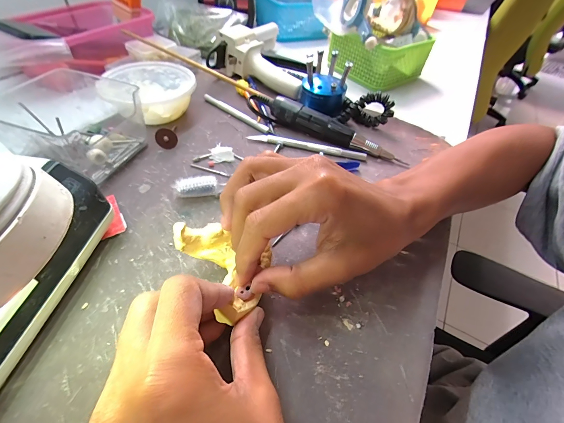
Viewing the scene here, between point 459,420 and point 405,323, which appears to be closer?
point 405,323

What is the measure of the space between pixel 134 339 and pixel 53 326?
105mm

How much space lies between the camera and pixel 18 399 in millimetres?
154

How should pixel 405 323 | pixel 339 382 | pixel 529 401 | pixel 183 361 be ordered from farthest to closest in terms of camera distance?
pixel 529 401 → pixel 405 323 → pixel 339 382 → pixel 183 361

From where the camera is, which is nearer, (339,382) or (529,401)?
(339,382)

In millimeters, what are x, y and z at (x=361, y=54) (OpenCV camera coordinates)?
(124, -245, 435)

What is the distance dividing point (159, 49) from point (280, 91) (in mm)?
171

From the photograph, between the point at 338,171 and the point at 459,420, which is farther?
the point at 459,420

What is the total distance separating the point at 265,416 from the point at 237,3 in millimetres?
621

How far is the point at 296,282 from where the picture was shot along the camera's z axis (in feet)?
0.552

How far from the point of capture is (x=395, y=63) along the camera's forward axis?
1.379 feet

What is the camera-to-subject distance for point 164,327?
0.369ft

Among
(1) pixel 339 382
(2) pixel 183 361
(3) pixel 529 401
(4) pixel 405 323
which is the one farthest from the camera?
(3) pixel 529 401

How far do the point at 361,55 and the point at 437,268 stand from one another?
353mm

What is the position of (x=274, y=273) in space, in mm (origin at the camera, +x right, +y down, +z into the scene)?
(-5, 38, 172)

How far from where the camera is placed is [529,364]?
28.3cm

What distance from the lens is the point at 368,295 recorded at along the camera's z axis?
21.2 centimetres

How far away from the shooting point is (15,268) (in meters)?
0.083

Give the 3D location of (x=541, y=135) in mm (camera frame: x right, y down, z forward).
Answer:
(258, -75, 276)

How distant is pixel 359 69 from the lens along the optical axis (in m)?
0.448

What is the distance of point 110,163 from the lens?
270mm

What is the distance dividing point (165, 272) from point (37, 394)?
93mm

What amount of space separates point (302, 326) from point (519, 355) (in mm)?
277
